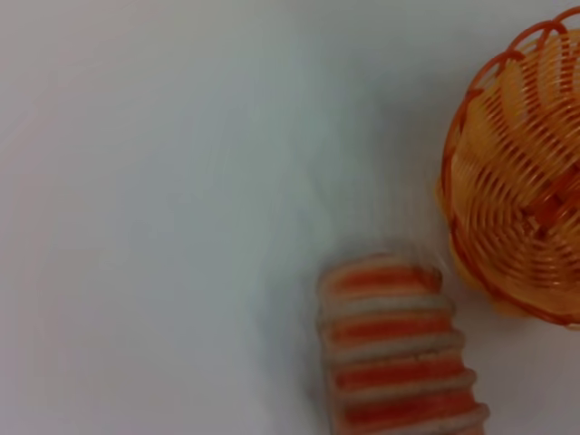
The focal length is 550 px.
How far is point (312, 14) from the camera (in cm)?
30.7
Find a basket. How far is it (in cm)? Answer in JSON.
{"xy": [519, 205], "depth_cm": 26.2}
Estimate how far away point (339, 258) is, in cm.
25.7
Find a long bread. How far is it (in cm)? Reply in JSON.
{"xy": [394, 348], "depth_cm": 20.7}
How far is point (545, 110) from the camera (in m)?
0.285
